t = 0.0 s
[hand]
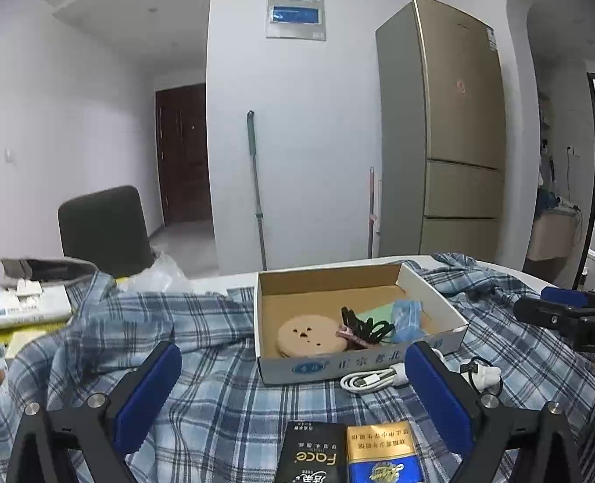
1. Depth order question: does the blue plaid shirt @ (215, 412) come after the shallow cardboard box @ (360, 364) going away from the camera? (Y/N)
N
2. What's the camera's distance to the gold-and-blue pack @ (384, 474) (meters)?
0.12 m
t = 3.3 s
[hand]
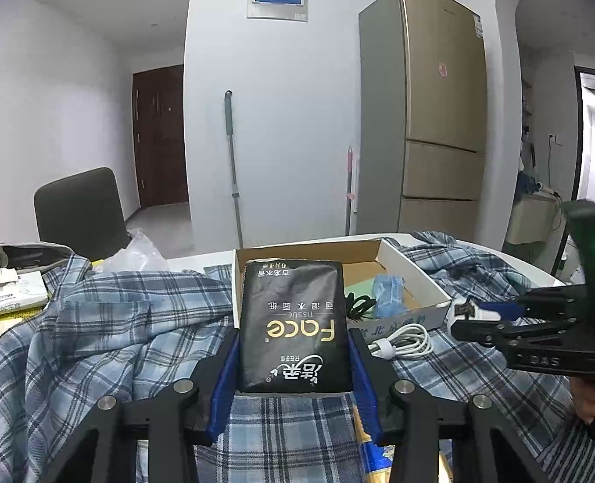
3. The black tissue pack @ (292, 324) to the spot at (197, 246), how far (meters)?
1.45 m
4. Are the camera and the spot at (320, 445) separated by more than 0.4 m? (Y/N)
N
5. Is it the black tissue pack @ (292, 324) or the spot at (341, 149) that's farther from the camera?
the spot at (341, 149)
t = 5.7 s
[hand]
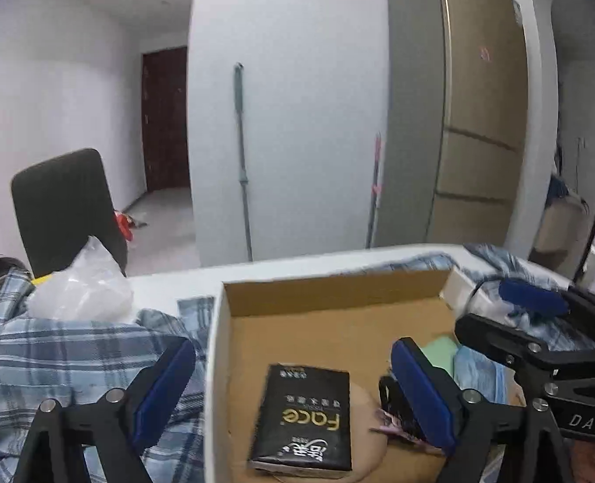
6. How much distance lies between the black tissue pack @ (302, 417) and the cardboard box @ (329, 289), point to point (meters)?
0.13 m
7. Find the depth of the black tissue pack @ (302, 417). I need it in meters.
0.11 m
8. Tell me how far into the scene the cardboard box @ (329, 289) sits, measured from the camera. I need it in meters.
0.24 m
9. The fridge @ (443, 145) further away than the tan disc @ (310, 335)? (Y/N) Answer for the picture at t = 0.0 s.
Y
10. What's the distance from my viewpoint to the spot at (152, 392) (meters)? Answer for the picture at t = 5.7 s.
0.06 m
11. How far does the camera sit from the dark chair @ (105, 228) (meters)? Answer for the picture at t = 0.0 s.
0.81 m
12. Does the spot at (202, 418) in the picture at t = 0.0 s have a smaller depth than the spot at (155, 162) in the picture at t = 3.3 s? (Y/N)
Y
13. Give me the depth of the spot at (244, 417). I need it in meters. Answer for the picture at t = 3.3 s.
0.18 m
